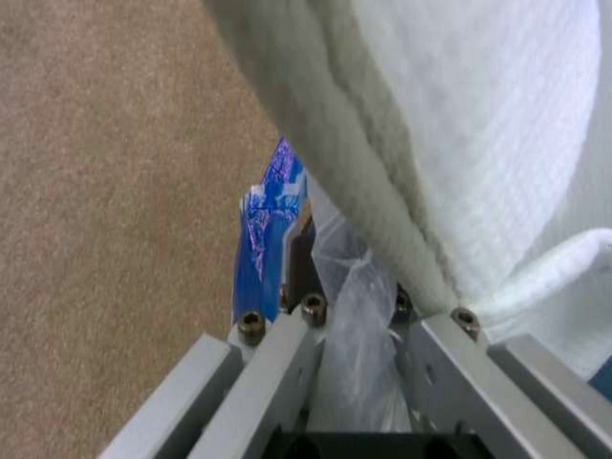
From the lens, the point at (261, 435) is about 6.3 centimetres away.
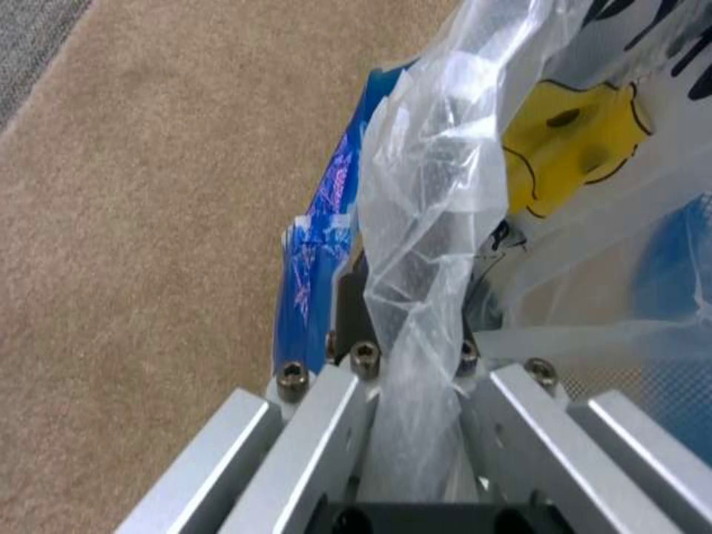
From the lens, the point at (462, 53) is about 9.5 centimetres away.
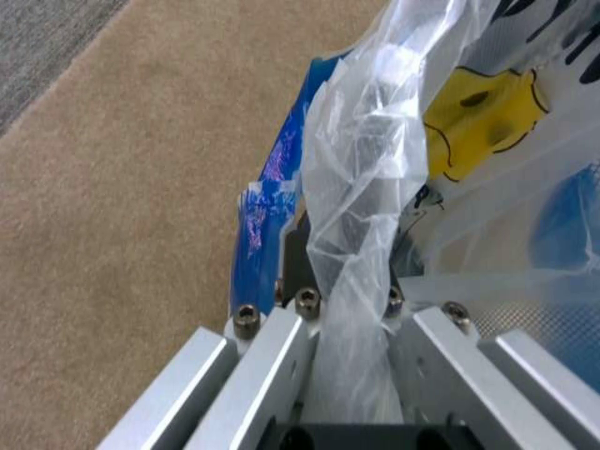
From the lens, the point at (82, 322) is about 35.1 centimetres away.
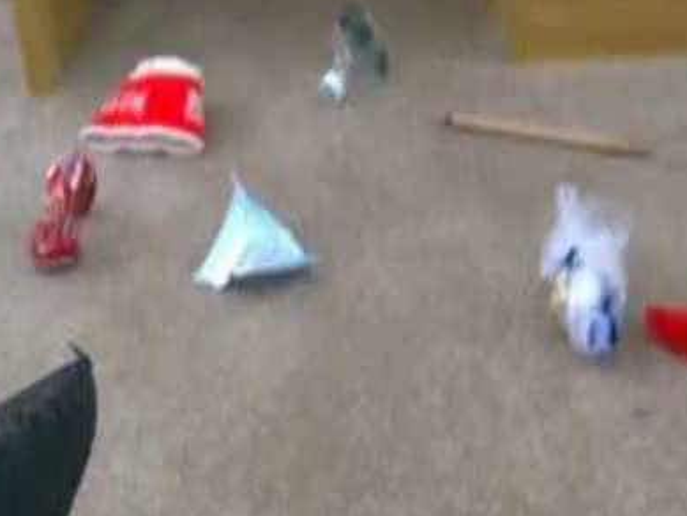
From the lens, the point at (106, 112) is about 109.5 centimetres away.
